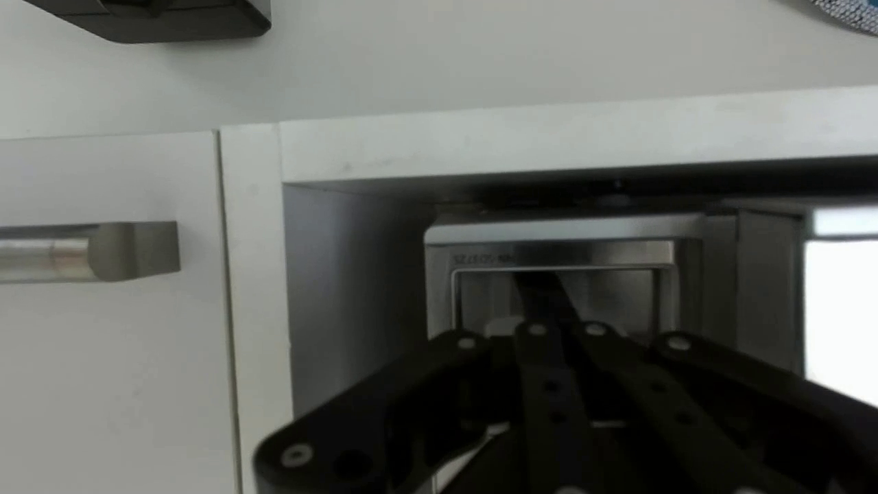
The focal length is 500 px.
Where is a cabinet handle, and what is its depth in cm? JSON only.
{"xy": [89, 253], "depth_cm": 13.0}
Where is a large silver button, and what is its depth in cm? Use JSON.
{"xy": [620, 298], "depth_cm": 15.6}
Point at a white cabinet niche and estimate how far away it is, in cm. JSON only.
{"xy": [322, 287], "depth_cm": 19.0}
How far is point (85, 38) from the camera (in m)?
0.558
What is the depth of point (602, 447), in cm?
8.9
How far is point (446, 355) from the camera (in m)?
0.113
